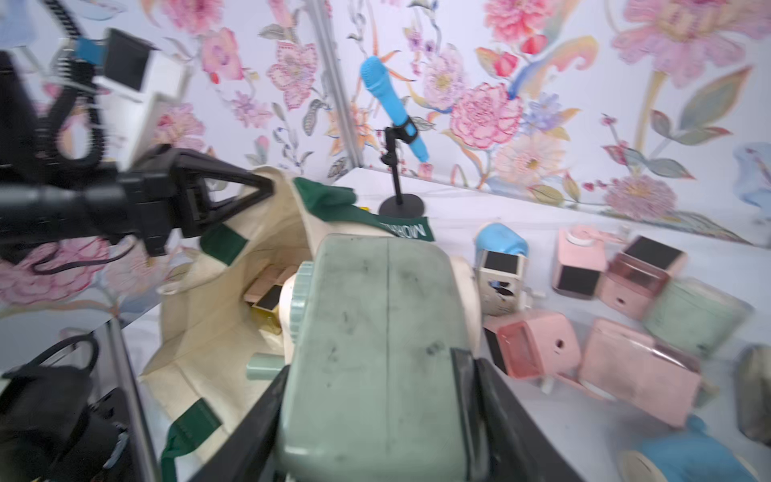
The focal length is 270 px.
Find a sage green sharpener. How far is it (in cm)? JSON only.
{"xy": [370, 424], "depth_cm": 6.7}
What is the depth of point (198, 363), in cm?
34.9
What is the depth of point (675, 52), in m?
0.371
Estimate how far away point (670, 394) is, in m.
0.244
